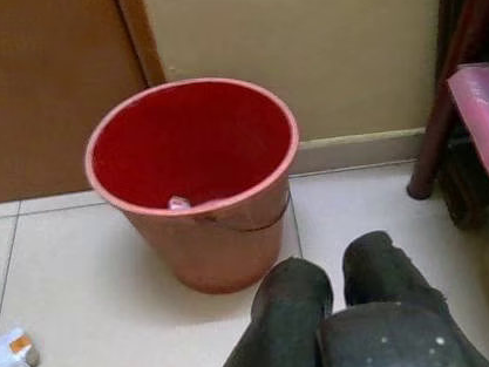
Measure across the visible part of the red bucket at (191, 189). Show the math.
Actual size ≈ 27.9 cm
Edge pixels: (142, 236), (283, 103)
Size in the image = √((283 − 142)² + (236 − 103)²) = 194 px
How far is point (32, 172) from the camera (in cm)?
88.7
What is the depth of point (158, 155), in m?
0.784
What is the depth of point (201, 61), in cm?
74.7
